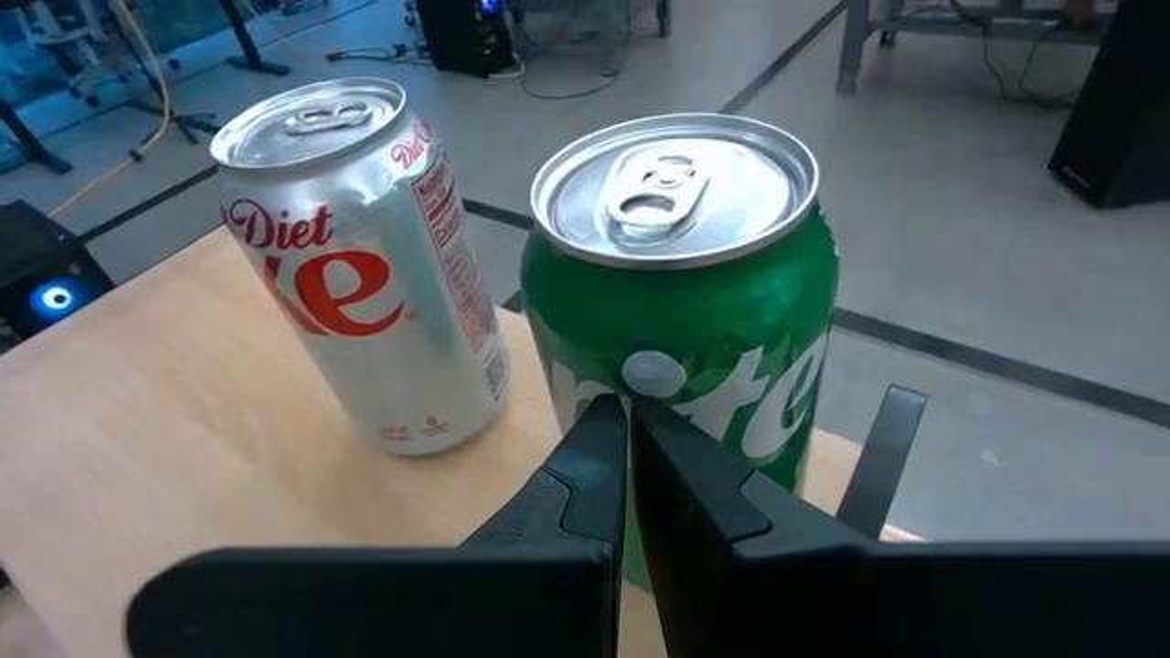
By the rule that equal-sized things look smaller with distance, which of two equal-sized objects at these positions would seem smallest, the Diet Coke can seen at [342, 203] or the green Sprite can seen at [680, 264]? The Diet Coke can.
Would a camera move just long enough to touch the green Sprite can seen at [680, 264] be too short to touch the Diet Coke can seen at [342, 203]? Yes.
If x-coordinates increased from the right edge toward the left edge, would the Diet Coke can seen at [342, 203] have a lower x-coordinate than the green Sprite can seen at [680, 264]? No.
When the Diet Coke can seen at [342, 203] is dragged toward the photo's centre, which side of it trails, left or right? Left.
